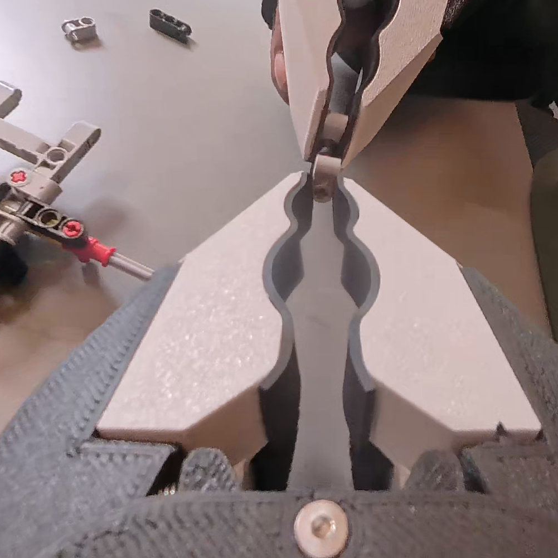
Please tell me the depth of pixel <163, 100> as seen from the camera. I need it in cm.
22.4

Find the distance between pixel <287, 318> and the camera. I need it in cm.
8.5

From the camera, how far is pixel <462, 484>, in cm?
6.2

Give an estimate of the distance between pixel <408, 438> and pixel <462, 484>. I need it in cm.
1.0

